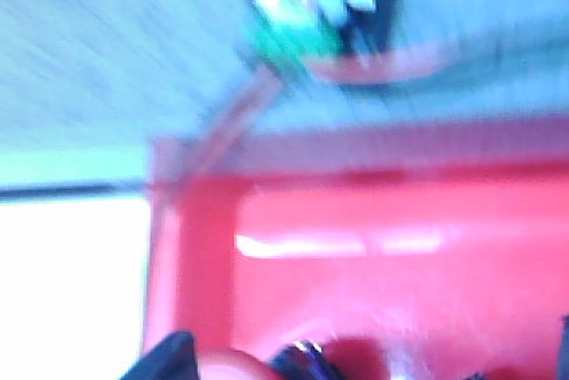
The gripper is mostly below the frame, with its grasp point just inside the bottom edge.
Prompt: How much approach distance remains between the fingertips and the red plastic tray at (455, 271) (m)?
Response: Approximately 0.123 m.

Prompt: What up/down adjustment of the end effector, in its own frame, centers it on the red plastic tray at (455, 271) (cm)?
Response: It's 4.2 cm down in the gripper's frame.

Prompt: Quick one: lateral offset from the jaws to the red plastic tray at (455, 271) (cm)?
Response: Roughly 2.7 cm to the right.

